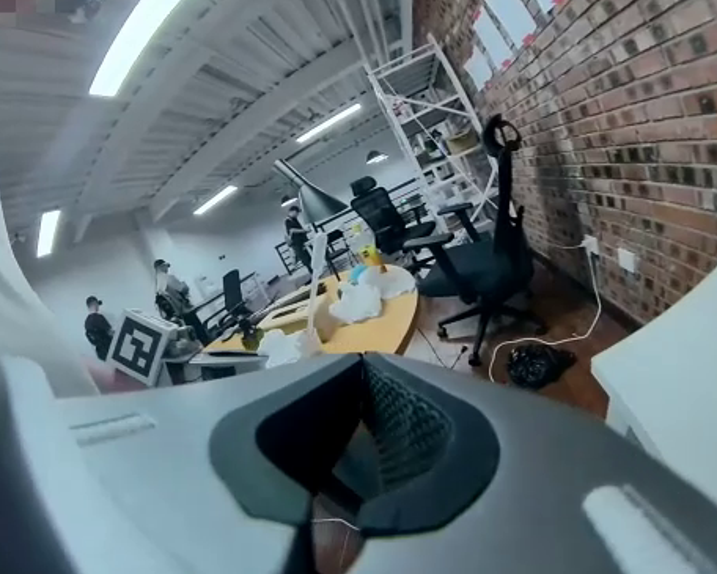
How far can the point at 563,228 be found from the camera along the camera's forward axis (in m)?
1.06

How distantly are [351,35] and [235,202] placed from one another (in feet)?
12.68

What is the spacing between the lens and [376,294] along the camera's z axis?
2.022 feet

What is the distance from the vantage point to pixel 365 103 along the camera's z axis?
3502mm

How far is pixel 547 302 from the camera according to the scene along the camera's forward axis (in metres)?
1.25

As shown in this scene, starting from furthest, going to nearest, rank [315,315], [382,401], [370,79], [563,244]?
[370,79], [563,244], [315,315], [382,401]

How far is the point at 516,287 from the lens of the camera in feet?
3.33

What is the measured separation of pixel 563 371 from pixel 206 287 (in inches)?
217.53

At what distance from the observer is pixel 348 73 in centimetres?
236.2

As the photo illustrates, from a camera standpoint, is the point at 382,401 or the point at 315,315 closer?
the point at 382,401

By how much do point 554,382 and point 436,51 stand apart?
2.30 metres

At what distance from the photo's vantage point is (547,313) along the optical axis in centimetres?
118.8

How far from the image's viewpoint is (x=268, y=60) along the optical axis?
1.91 m

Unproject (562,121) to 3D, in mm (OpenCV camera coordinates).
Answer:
(872, -649, 649)

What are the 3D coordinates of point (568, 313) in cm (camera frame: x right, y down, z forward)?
(116.8, 20.3, 109.3)

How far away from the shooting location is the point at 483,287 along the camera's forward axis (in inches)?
41.52

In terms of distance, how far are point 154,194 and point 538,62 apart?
5.80 meters

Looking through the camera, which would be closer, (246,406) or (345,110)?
(246,406)

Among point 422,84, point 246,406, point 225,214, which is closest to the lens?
point 246,406

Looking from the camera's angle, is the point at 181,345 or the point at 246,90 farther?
the point at 246,90

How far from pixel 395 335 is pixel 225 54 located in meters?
3.00

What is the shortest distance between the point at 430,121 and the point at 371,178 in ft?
2.99

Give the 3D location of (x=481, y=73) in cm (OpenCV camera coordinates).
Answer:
(77.4, -127.3, 97.9)
